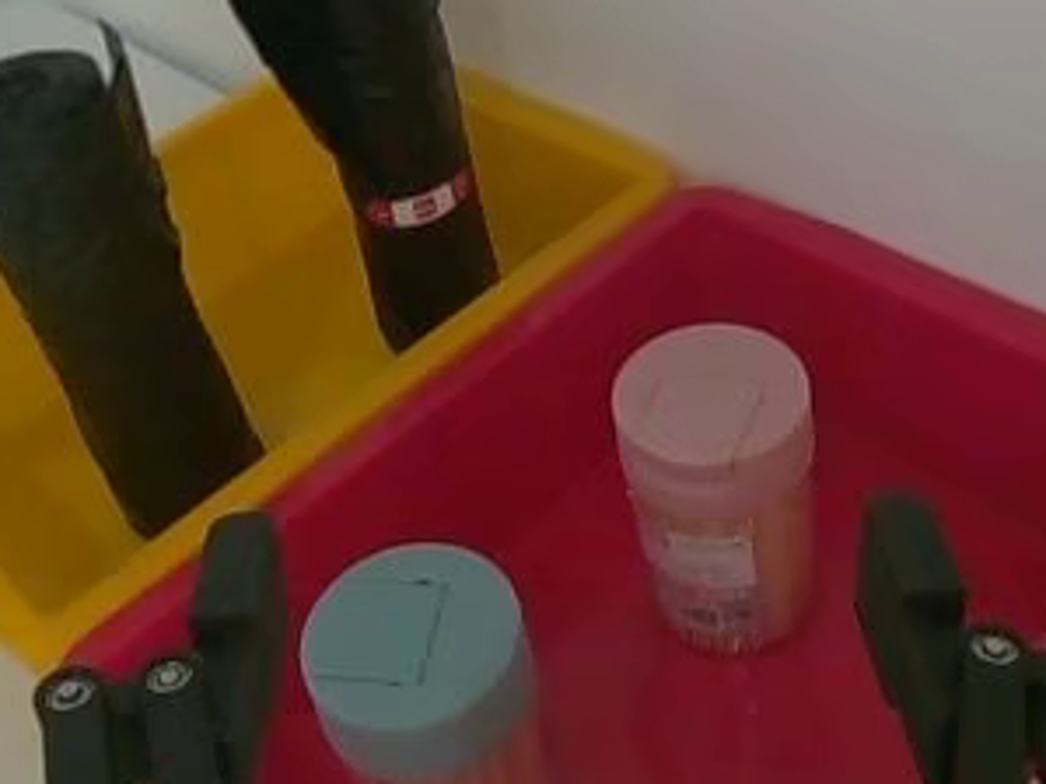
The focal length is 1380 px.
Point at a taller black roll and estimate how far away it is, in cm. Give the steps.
Location: (47, 148)
Edges: (29, 321), (180, 247)
Span in pixels = √((180 - 29)² + (321 - 247)²) = 168 px
Real span ≈ 4.5 cm
Depth = focal length · real span / span in pixels = 1380 · 4.5 / 168 = 37.0 cm
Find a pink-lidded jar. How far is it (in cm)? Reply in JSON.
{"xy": [715, 397], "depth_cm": 34.0}
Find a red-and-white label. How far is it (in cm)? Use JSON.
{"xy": [390, 211], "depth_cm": 43.4}
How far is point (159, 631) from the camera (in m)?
0.331
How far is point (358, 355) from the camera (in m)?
0.496
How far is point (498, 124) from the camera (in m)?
0.484
